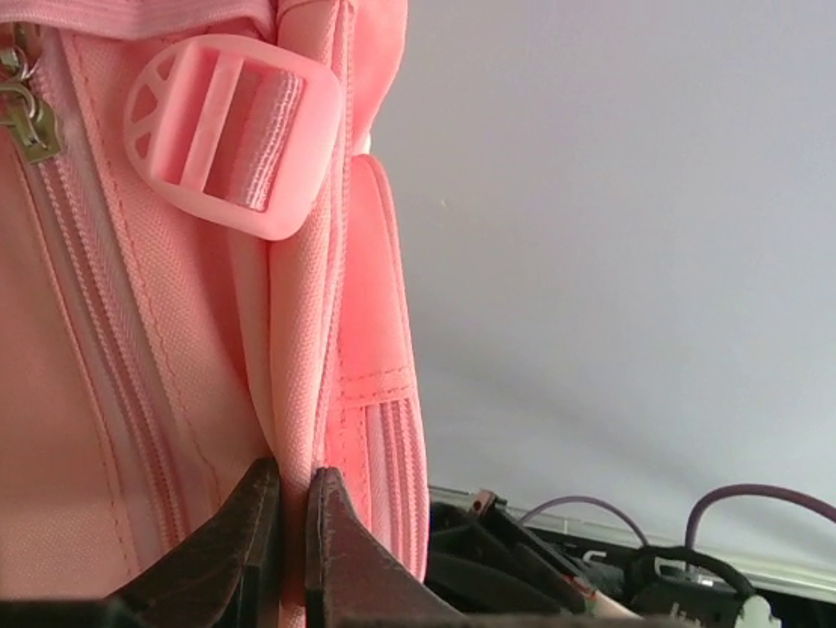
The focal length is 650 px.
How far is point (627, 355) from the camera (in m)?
0.77
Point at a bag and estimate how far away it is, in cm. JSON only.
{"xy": [157, 323], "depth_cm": 13.5}
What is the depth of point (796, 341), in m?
0.72
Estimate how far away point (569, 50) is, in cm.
59.3
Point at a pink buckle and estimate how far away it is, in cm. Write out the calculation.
Position in the image: (215, 74)
Opposite edges: (128, 95), (330, 163)
Span in the image = √((330 − 128)² + (163 − 95)²) = 213 px
True span ≈ 4.1 cm
Distance from the camera = focal length × true span / span in the image = 650 × 4.1 / 213 = 12.5 cm
